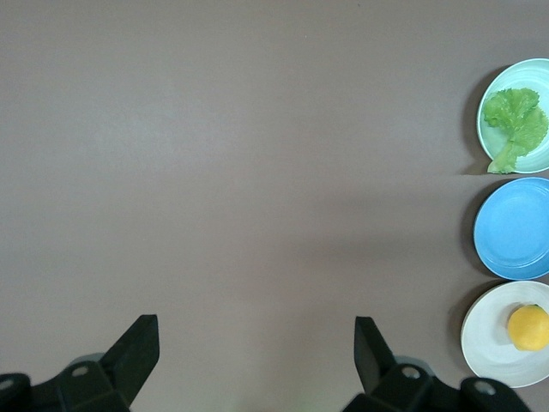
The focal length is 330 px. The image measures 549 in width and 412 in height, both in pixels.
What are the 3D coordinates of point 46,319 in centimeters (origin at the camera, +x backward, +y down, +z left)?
(-64.6, 21.6, 45.2)

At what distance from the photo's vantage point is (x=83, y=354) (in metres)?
0.659

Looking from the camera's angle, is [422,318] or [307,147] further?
[422,318]

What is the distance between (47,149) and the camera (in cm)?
59.8

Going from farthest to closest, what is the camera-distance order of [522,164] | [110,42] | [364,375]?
[522,164] → [110,42] → [364,375]

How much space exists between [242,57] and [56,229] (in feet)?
1.537

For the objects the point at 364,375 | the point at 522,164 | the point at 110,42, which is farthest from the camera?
the point at 522,164

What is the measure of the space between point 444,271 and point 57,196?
755 millimetres

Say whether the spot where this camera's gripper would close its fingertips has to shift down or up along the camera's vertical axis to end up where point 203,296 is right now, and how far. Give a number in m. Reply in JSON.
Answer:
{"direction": "down", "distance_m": 0.107}

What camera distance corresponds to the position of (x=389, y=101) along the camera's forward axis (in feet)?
1.977

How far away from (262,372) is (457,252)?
45.8 cm

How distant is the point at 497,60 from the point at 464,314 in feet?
1.605

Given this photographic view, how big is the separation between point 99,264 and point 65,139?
0.783ft

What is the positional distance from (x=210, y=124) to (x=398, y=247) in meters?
0.425

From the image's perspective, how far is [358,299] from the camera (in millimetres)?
657

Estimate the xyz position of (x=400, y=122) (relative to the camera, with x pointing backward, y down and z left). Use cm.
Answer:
(-60.9, -16.1, -22.6)

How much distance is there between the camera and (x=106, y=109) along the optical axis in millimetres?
590

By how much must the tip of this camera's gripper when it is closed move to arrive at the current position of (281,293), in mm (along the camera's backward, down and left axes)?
(-486, 101, -19)

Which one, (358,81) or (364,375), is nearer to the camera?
(364,375)

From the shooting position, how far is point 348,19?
580 millimetres

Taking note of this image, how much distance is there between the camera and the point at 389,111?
605mm

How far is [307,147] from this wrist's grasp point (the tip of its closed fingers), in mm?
484

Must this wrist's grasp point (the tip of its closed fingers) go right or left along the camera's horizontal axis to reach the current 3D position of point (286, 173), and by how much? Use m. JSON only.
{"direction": "right", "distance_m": 0.028}

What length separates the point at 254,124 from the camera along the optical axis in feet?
1.972

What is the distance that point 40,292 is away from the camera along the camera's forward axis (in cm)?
63.7

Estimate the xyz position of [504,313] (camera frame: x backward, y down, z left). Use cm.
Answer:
(-66.3, 20.9, -45.8)
